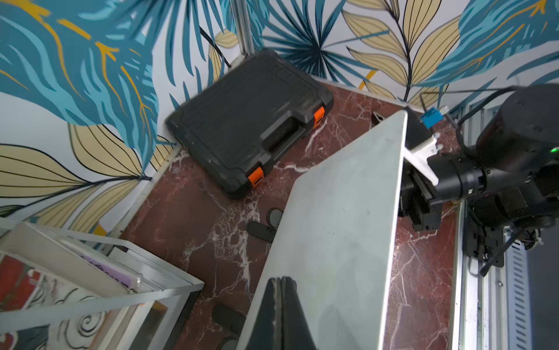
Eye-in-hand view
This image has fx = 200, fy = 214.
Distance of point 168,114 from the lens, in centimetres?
52.0 cm

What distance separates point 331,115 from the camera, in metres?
0.582 m

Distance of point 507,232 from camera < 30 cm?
no

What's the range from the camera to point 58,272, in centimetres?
23.0 cm

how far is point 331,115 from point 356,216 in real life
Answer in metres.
0.486 m

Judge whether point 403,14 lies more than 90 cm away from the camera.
no

